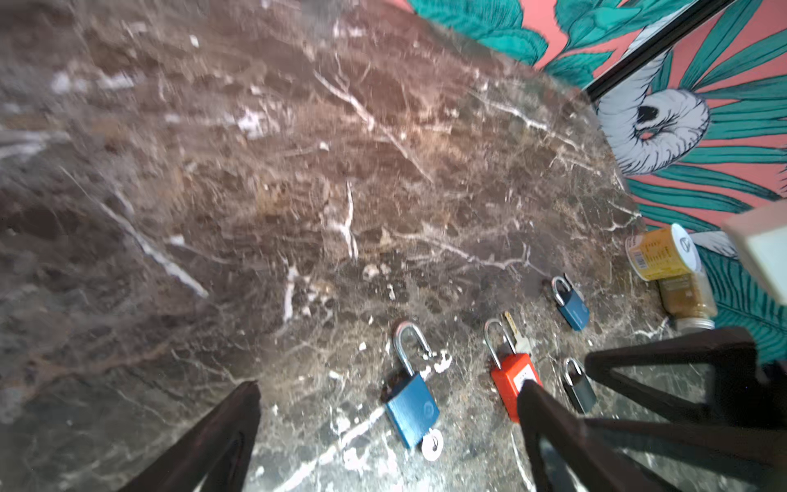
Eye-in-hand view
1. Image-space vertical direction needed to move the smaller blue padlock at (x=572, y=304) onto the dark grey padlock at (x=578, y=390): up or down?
Down.
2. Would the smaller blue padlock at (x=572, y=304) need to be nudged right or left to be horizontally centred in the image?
Left.
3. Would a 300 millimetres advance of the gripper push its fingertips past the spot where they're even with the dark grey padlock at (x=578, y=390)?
Yes.
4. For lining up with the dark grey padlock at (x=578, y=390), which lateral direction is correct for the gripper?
Right.
